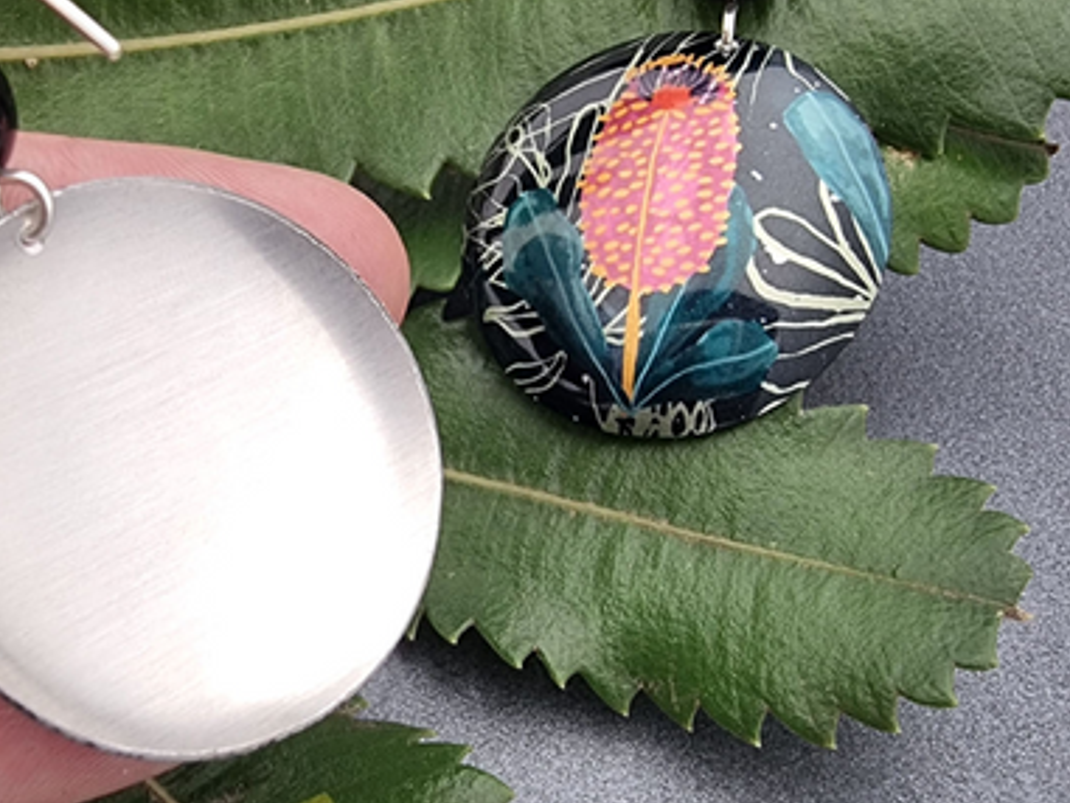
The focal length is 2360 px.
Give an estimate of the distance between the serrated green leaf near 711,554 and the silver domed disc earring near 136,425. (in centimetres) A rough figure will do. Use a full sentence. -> The serrated green leaf near 711,554 and the silver domed disc earring near 136,425 sit about 4 centimeters from each other.
